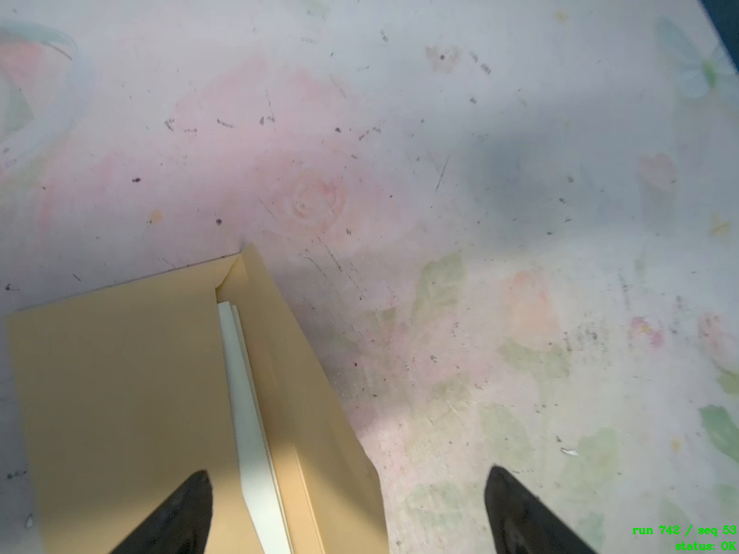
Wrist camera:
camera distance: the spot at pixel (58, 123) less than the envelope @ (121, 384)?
No
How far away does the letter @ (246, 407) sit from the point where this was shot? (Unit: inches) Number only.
6.0
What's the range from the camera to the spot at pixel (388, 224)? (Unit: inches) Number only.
7.9
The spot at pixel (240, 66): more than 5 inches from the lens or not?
Yes
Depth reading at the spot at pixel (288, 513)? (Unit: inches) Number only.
5.4
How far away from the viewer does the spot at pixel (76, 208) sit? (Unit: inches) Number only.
6.2
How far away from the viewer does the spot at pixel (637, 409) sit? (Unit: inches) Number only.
8.4
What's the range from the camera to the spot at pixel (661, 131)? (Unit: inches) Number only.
11.5
